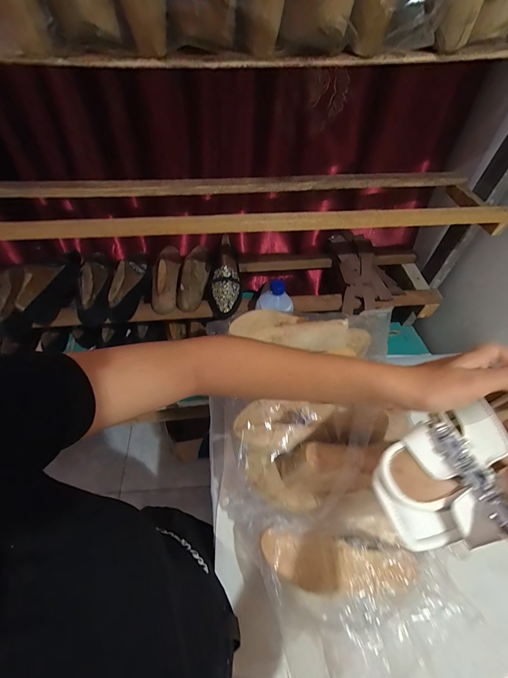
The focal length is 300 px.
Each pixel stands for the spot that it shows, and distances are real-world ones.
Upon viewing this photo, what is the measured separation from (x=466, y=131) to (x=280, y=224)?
2.208ft

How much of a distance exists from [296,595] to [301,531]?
13.2 centimetres

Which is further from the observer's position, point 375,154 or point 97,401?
point 375,154

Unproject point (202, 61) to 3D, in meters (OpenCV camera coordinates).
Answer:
(-0.061, -0.325, 0.354)

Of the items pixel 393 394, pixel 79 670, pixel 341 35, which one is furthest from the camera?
pixel 341 35

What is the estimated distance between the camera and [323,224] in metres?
0.575

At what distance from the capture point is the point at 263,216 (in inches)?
21.93

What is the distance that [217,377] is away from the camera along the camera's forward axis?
0.983ft

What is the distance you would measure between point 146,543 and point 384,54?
603 millimetres

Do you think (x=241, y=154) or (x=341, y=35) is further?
(x=241, y=154)

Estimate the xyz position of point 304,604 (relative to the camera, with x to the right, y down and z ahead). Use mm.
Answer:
(74, 391, 443)

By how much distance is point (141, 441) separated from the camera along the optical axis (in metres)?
1.333

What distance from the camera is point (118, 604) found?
194mm

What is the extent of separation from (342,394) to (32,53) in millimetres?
487

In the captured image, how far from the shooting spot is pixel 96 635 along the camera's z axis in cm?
16.9

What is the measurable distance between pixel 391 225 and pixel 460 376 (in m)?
0.443

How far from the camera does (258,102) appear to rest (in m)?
0.662

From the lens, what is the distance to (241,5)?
1.083 feet

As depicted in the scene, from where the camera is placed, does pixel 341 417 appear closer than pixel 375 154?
Yes

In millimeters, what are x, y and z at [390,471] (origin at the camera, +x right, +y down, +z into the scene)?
(120, 116, 265)

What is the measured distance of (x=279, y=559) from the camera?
39.7 centimetres

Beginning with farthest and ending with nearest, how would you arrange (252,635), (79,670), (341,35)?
(252,635) → (341,35) → (79,670)

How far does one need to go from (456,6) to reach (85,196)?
0.662 m
